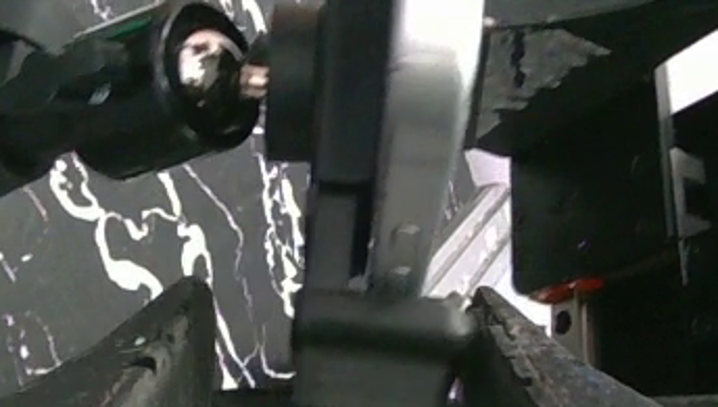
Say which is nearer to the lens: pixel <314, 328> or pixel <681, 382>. Pixel <314, 328>
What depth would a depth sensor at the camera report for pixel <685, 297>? 17.9 cm
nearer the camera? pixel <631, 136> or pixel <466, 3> Pixel <466, 3>
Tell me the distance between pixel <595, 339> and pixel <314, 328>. 10.4 cm
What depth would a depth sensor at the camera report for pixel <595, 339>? 20.3 cm
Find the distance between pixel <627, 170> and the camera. 20.0 cm
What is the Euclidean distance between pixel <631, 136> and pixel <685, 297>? 4.0 cm
